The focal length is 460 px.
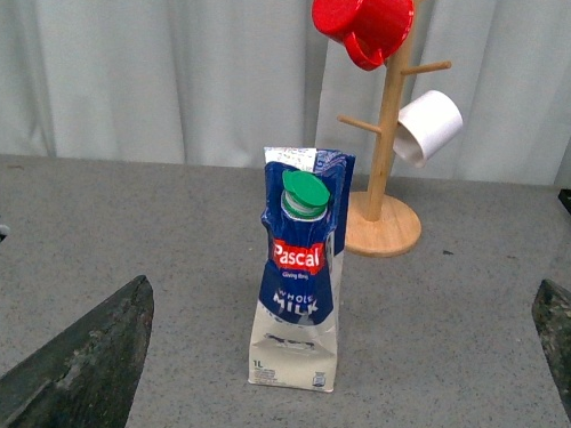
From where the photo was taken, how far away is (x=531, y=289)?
0.513 metres

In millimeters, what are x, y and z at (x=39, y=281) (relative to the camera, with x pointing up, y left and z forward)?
(-73, 265, 497)

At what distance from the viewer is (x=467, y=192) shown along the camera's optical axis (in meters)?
0.685

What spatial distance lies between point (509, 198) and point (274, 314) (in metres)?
0.501

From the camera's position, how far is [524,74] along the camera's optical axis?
61.4 cm

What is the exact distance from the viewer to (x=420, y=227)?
0.585 meters

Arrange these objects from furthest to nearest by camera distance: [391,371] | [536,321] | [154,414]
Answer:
[391,371] > [154,414] > [536,321]

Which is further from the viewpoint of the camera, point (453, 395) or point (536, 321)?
point (453, 395)

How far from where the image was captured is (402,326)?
459 millimetres

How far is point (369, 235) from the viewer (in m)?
0.565

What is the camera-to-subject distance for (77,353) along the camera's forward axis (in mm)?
74

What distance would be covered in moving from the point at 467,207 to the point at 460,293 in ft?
0.623

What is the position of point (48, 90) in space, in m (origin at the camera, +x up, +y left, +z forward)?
(0.181, 0.347, 0.672)

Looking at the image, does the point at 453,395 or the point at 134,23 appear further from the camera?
the point at 134,23

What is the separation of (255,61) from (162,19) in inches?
5.18

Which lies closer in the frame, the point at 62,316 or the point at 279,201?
the point at 279,201

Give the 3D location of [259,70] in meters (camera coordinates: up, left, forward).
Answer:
(0.199, 0.035, 0.632)

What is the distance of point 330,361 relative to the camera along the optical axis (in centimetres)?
37.0

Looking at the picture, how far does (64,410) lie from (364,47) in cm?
40.0

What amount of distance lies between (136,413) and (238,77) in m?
0.449

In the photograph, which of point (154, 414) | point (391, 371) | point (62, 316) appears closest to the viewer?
point (154, 414)

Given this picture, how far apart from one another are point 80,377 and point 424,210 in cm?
61.1

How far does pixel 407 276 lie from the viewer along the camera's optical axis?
20.53 inches
